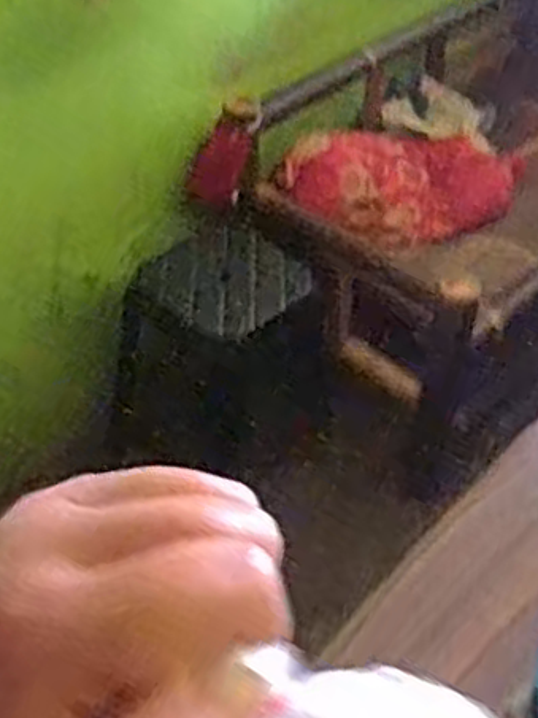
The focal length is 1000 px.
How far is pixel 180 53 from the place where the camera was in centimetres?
179.0

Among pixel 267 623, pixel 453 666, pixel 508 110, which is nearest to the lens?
pixel 267 623

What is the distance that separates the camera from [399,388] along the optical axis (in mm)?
1896

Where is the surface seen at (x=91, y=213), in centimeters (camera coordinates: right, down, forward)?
(-32.6, -26.8, 182.7)

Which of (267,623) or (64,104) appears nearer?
(267,623)

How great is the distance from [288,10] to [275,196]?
373 mm

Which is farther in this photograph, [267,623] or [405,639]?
[405,639]

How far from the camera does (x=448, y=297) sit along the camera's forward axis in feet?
5.661

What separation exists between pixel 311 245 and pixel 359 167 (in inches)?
10.07

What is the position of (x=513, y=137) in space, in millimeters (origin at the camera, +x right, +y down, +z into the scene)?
(549, -495, 2185)

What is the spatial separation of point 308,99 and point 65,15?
2.042ft

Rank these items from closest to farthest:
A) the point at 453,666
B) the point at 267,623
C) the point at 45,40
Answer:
the point at 267,623 < the point at 453,666 < the point at 45,40

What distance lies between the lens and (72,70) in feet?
5.422

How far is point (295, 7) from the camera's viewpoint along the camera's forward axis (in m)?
1.920

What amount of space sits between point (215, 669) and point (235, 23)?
1.811 meters

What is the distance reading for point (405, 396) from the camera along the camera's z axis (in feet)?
6.228

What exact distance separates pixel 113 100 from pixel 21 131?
0.181m

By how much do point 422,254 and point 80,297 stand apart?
0.673 meters

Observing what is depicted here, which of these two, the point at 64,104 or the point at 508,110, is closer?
the point at 64,104

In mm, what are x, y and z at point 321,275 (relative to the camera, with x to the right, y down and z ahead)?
(98, -157, 1857)

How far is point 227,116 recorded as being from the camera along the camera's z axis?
1.854 m

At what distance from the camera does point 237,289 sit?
182.3 centimetres

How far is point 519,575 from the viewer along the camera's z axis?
0.877m
